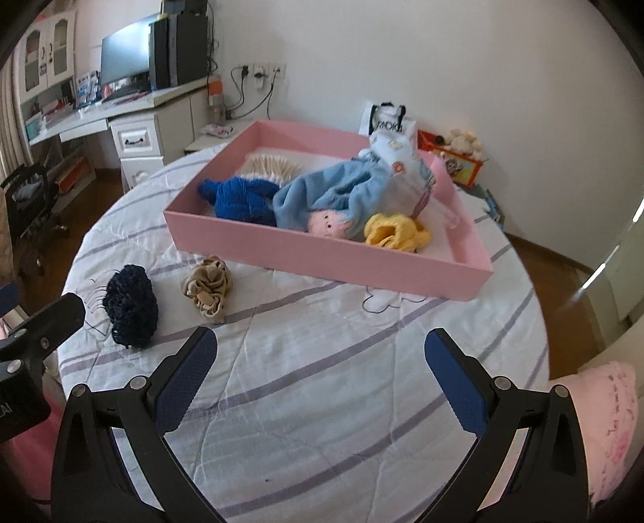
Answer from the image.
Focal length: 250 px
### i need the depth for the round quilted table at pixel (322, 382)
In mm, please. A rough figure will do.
148

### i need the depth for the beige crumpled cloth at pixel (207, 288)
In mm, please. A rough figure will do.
161

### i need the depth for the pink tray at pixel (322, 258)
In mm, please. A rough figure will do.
189

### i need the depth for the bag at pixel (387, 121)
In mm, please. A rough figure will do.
1017

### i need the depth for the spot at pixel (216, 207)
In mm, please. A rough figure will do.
205

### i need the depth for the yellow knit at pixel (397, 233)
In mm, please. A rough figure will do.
178

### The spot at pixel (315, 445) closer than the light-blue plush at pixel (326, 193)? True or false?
True

